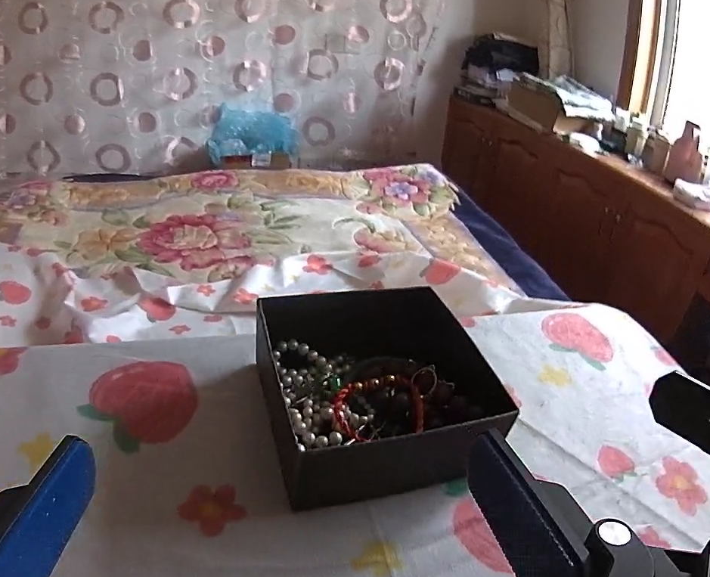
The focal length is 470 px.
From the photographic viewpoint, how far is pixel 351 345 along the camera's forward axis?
335 millimetres

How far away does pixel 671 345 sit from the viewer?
1185 millimetres

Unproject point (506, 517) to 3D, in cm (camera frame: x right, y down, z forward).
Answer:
(3.5, 5.0, 9.1)

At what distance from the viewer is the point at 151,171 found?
1.896 meters

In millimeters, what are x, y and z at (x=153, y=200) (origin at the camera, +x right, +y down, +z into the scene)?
(-551, -248, 1185)

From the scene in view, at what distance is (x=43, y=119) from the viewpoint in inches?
62.13

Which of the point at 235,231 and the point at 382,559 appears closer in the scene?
the point at 382,559

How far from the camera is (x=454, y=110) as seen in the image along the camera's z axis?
2.172 m

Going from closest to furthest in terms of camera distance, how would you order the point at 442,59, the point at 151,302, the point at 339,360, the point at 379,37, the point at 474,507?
the point at 474,507 < the point at 339,360 < the point at 151,302 < the point at 379,37 < the point at 442,59

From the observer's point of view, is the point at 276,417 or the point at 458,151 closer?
the point at 276,417

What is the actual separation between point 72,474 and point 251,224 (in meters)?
1.089

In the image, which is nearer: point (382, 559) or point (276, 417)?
point (382, 559)

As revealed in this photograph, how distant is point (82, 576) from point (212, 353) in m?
0.189

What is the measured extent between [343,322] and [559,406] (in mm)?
182

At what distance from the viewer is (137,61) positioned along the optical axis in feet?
5.317

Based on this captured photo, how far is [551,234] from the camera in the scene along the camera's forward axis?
167.0 cm

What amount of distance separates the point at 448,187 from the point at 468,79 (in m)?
1.026

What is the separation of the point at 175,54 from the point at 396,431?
6.294ft

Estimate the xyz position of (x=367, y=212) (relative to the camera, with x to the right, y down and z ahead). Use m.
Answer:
(0.038, -0.212, 1.287)

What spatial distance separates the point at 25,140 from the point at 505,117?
209.0cm

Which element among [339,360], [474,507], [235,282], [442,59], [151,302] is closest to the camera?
[474,507]

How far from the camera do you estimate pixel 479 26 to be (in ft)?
6.604

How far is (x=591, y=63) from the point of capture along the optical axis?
1750 millimetres
